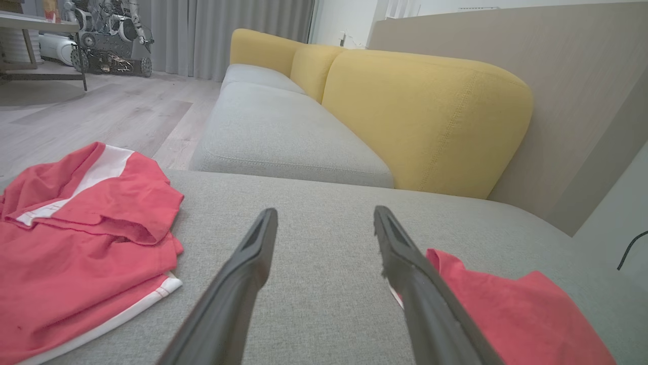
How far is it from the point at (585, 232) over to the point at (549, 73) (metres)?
approx. 0.53 metres
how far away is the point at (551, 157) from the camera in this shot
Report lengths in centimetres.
approx. 68 centimetres
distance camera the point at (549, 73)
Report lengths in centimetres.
approx. 69 centimetres
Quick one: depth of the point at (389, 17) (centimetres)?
approx. 155 centimetres
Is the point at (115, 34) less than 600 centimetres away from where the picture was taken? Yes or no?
yes
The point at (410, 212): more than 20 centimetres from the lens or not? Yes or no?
yes
